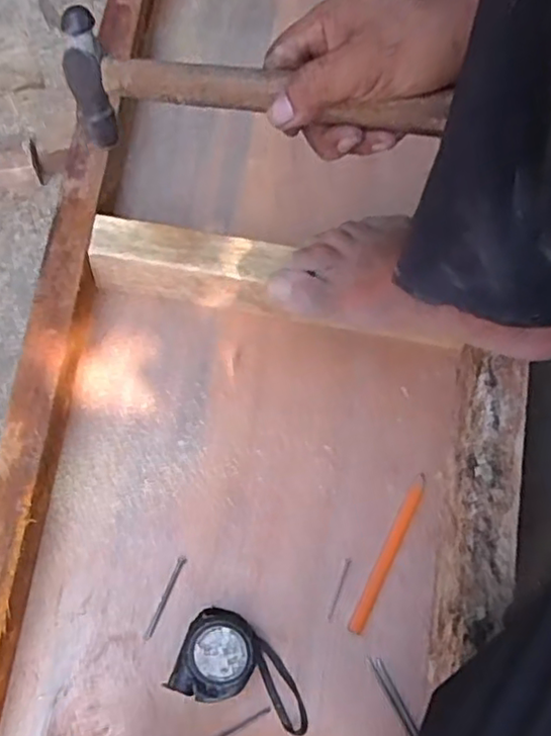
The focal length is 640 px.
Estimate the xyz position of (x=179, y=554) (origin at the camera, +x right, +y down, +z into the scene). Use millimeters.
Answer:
(-81, 158, 510)

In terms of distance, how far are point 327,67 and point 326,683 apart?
42.7 centimetres

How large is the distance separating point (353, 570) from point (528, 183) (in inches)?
12.12

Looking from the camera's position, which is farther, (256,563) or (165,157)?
(165,157)

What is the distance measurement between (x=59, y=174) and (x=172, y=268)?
0.23m

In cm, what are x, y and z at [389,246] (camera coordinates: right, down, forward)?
(8.5, -8.8, 54.5)

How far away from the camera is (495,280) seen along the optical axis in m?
0.45

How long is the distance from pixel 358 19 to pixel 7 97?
0.47 metres

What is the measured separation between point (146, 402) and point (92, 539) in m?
0.13

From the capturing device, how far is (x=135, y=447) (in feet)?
1.78

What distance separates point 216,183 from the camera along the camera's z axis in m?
0.67

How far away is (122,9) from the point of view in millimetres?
648

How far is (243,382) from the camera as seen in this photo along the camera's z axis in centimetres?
58.0

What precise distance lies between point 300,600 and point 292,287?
0.833 ft

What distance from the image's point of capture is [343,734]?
46.8 cm

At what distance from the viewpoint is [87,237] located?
1.813 feet

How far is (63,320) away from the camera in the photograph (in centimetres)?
51.8

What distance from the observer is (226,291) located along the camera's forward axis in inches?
22.71

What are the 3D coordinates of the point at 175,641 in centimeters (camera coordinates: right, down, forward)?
(-8.1, 22.4, 48.2)

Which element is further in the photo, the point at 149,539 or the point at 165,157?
the point at 165,157
